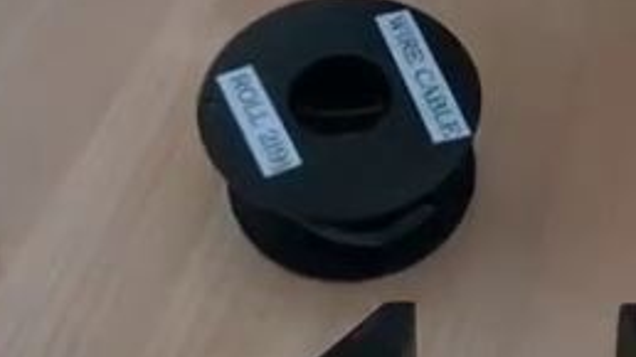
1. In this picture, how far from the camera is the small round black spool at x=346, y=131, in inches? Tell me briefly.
7.4 in from the camera.
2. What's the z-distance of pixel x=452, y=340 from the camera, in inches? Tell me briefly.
Maybe 7.5 in.
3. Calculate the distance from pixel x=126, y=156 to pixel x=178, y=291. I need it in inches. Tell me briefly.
Looks like 1.8 in.
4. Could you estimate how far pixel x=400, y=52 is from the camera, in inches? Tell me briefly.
7.7 in.
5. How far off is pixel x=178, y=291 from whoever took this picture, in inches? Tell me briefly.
Approximately 8.2 in.
